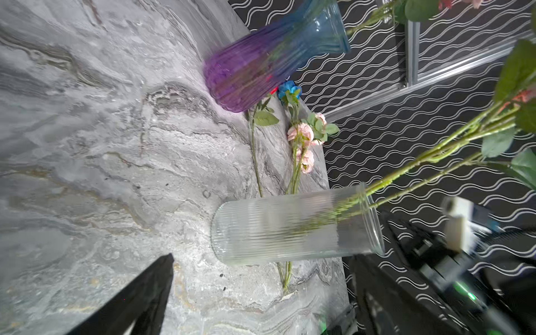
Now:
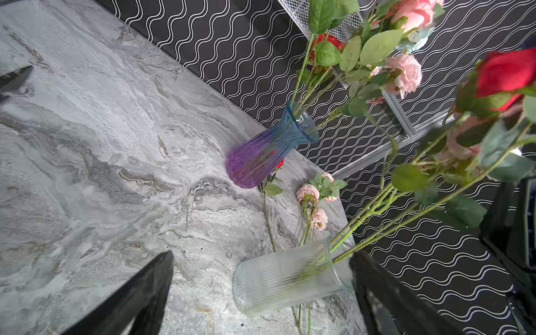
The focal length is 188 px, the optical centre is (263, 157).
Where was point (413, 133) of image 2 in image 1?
[413, 83]
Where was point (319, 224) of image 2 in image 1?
[305, 167]
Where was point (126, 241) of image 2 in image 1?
[9, 163]
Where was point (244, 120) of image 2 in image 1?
[231, 18]
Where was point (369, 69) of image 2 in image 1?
out of view
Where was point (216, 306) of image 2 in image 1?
[189, 258]
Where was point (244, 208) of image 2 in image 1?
[228, 137]
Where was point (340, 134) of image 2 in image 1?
[340, 69]
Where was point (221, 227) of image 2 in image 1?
[196, 158]
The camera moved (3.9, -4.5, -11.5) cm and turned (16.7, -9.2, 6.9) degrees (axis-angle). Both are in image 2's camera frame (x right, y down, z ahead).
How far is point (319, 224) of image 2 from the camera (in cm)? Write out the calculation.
Match in image 1: (305, 167)
Lens distortion: small
Without the rotation = (305, 167) rotated by (-16.7, 9.2, -6.9) degrees = (346, 219)
Disparity in x = 346 - 319 = 27 px
Pixels from centre = 346 - 263 = 83 px
Depth = (focal length · move right - pixels from centre · move ahead) / disparity = (188 · 3.9 - 83 · (-11.5)) / 27 = (733.2 - (-954.5)) / 27 = 1687.7 / 27 = 62.5 cm
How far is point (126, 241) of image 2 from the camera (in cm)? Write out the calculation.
Match in image 1: (9, 163)
Lens distortion: small
Without the rotation = (9, 163) rotated by (-16.7, 9.2, -6.9) degrees = (71, 240)
Disparity in x = 71 - 126 = -55 px
Pixels from centre = 71 - 263 = -192 px
Depth = (focal length · move right - pixels from centre · move ahead) / disparity = (188 · 3.9 - (-192) · (-11.5)) / (-55) = (733.2 - 2208) / (-55) = -1474.8 / (-55) = 26.8 cm
